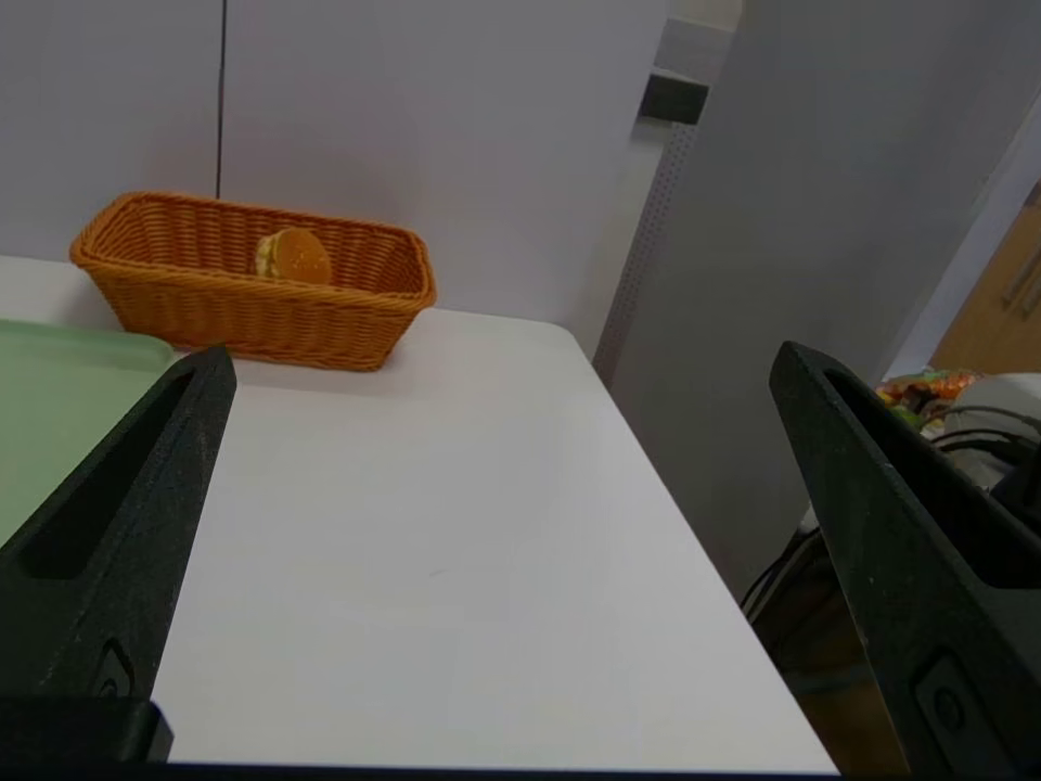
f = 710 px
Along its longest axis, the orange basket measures 10.7 in.
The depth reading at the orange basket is 27.2 in.
